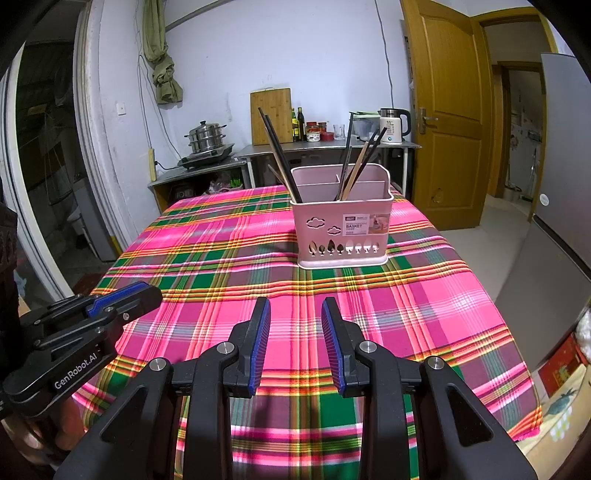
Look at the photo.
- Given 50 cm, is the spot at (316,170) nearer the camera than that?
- Yes
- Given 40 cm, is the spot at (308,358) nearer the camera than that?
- Yes
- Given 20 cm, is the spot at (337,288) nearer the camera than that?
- No
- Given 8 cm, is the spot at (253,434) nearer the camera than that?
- No
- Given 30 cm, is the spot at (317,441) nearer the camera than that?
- Yes
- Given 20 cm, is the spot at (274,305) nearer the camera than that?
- No
